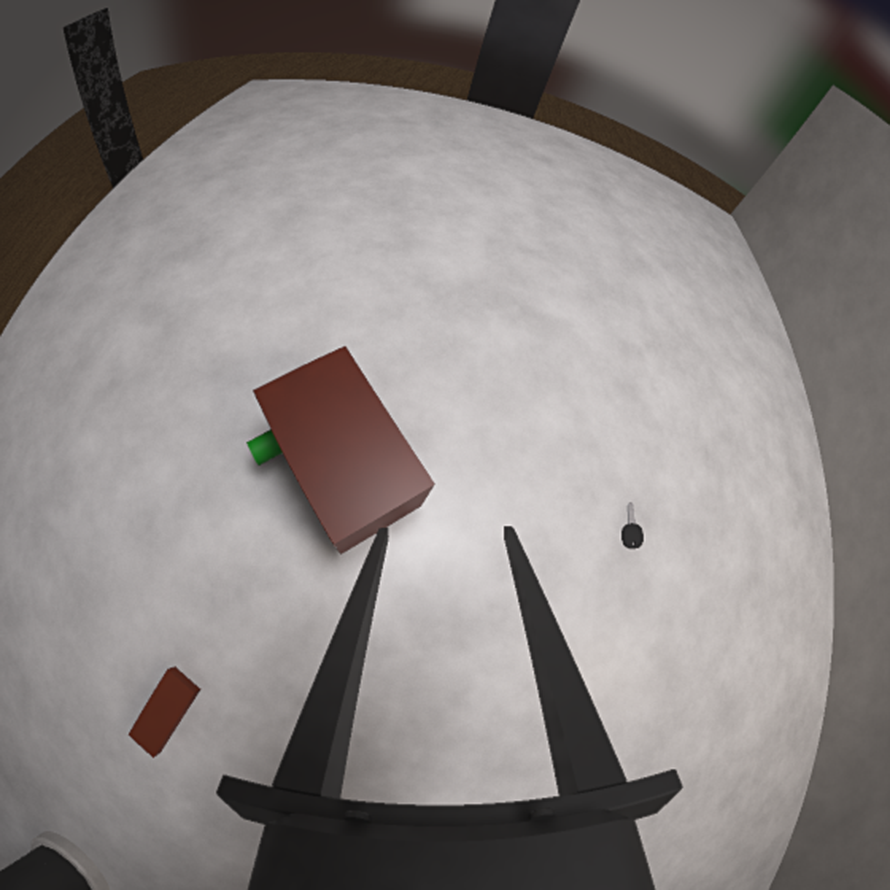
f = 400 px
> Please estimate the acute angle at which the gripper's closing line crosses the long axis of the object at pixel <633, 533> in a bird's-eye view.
86 deg
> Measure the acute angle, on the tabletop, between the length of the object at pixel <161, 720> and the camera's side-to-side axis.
58 deg
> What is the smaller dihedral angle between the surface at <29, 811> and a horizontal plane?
0 deg
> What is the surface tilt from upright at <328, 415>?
90 deg
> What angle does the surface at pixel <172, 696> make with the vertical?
90 deg
